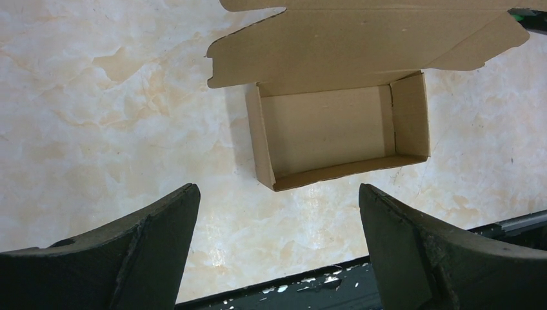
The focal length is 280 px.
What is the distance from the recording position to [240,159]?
11.63 inches

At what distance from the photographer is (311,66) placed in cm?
23.8

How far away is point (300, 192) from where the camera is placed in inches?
12.40

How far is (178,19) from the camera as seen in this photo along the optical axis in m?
0.271

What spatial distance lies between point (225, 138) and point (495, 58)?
38.6cm

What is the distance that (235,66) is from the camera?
0.198 m

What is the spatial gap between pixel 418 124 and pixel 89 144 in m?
0.332

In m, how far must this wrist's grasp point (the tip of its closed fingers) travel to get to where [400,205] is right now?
0.063

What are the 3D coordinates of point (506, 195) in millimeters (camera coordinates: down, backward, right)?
(58, -400, 332)

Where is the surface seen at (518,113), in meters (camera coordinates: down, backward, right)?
(-0.060, -0.398, 0.348)

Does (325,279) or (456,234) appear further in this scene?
(325,279)

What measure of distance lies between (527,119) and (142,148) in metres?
0.517

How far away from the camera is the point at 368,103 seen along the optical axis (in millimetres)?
330

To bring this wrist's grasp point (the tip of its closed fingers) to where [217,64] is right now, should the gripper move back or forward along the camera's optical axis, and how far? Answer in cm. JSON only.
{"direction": "forward", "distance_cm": 3.5}

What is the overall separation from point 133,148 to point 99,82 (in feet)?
0.219

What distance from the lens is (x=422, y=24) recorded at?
200 mm

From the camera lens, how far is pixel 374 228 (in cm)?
12.4

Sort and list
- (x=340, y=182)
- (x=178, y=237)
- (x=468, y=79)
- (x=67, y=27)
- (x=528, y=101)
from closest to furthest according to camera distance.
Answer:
(x=178, y=237) → (x=67, y=27) → (x=340, y=182) → (x=468, y=79) → (x=528, y=101)

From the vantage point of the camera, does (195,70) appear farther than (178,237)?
Yes

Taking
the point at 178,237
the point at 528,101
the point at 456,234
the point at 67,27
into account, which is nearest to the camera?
the point at 456,234

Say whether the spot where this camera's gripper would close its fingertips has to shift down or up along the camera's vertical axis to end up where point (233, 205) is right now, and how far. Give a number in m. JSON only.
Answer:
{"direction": "down", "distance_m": 0.034}

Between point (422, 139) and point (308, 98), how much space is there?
131 millimetres

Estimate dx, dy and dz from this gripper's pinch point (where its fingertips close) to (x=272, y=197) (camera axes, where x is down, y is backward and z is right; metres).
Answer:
(0.028, -0.158, -0.006)

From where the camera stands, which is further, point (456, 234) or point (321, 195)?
point (321, 195)

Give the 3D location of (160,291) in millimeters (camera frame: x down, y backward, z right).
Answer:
(50, -101, -43)

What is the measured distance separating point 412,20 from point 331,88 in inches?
4.80

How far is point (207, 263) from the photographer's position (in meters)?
0.292
